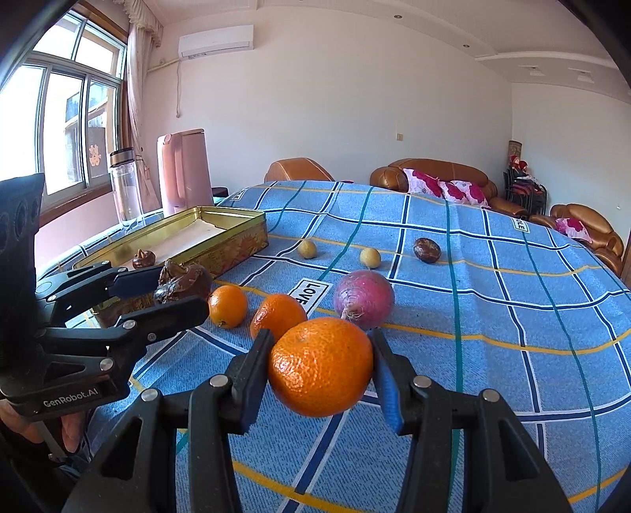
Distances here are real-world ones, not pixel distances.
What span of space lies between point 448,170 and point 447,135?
0.598 metres

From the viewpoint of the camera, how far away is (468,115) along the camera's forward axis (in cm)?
248.5

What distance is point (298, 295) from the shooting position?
25.4 centimetres

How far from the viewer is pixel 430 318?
0.212 m

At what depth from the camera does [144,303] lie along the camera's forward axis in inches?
7.89

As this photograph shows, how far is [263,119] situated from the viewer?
2.125 meters

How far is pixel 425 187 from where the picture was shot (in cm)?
218.5

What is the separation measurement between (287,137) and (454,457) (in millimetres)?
2709

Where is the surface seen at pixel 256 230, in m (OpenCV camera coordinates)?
(-0.091, -0.060, 0.343)

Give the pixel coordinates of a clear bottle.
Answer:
(125,183)

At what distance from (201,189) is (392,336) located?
0.530 m

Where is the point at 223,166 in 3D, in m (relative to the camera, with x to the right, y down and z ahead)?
(-1.013, -1.121, 2.258)

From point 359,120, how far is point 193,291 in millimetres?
2860

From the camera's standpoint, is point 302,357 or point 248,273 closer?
point 302,357

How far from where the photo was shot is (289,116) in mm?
2168

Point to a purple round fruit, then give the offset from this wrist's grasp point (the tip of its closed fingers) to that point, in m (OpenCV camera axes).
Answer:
(363, 297), offset (0.033, -0.017, 0.054)

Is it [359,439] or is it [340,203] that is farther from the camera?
[340,203]

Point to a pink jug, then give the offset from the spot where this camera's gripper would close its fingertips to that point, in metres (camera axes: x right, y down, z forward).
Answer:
(183,169), offset (-0.301, -0.264, 0.313)

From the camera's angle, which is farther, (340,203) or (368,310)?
(340,203)

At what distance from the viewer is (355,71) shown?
2027 mm
